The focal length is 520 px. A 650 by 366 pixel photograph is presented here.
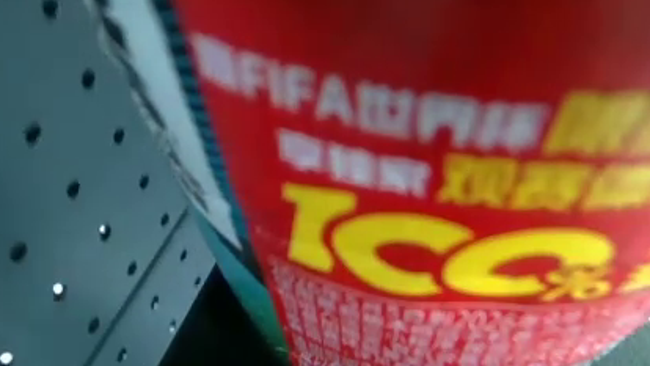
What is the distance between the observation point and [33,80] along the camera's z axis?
0.451ft

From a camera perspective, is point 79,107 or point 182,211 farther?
point 182,211

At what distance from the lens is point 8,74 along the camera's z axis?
13.1 centimetres

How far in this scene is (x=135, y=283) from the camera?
0.655 ft

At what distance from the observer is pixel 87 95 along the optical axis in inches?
6.13

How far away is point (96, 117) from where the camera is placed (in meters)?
0.161

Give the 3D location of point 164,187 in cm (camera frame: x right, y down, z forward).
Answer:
(-6.2, 0.2, 20.3)

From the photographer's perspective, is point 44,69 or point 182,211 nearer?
point 44,69

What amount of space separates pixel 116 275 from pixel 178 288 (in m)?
0.045

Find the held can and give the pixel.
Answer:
(482, 176)

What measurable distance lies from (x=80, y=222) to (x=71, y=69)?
0.047m

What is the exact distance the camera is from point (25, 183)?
14.2 centimetres

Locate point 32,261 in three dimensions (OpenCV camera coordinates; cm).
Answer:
(-8.3, 2.2, 15.0)

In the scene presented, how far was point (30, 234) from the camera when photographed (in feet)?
0.483

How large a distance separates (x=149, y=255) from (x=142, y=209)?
2.2 centimetres

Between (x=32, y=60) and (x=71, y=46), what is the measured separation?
13 mm

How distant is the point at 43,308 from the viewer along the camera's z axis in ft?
0.519
